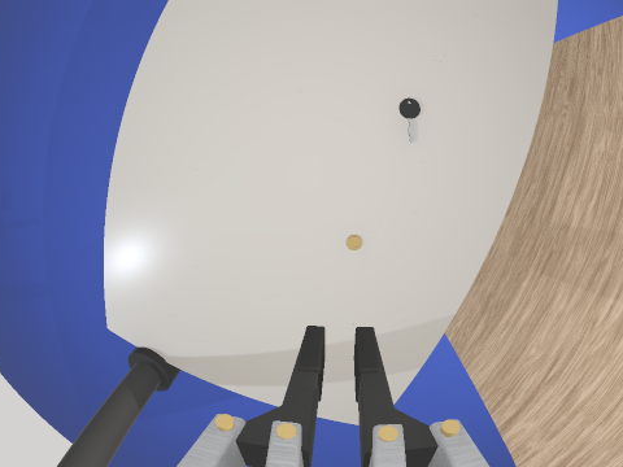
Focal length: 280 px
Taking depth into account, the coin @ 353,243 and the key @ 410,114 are 15.6 cm apart.
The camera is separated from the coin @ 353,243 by 30.5 cm.
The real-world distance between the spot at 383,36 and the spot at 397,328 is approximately 35.6 cm.
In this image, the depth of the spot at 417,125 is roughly 26.6 cm.
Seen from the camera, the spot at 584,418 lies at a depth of 22.6 cm.
